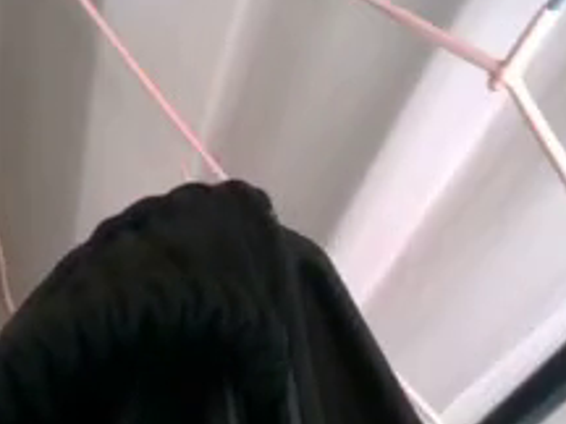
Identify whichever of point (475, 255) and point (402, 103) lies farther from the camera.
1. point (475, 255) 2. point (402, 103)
1
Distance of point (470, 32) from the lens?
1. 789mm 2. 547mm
2
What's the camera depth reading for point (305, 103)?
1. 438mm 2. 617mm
2
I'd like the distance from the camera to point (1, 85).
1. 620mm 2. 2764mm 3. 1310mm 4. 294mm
1
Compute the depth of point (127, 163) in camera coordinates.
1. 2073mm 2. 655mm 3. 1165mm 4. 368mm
2
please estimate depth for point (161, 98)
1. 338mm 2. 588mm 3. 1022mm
2
